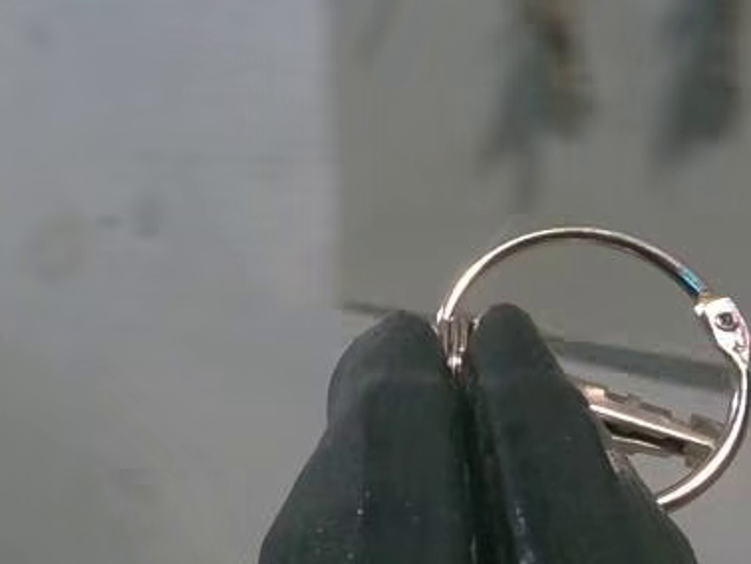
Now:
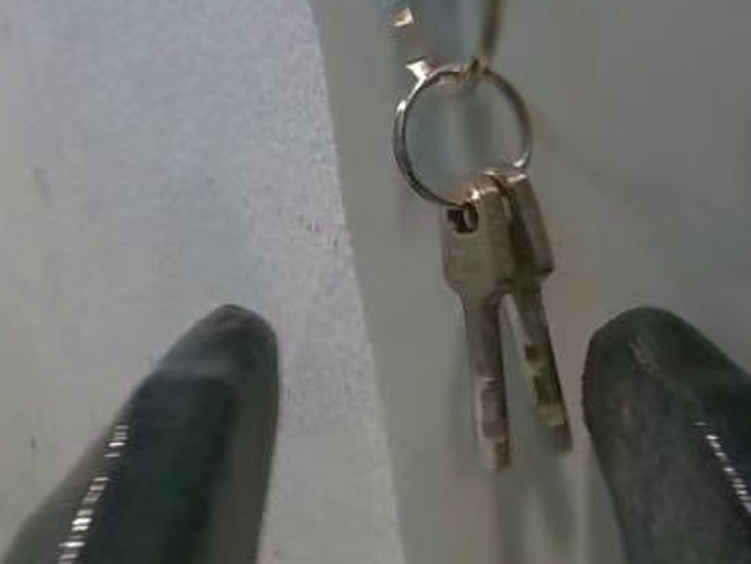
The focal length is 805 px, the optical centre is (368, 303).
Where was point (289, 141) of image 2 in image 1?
[277, 87]
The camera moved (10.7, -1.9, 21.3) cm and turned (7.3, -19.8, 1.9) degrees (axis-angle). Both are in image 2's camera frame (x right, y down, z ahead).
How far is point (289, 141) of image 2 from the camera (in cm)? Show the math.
Same point in image 1: (277, 87)
Lens distortion: small
With the camera's turn undone = (277, 87) rotated by (-7.3, 19.8, -1.9) degrees = (553, 190)
Shift in x = 553 - 289 = 264 px
Pixels from centre = 553 - 368 = 185 px
Depth = (focal length * move right - pixels from centre * move ahead) / shift = (805 * 10.7 - 185 * 21.3) / 264 = (8613.5 - 3940.5) / 264 = 4673 / 264 = 17.7 cm
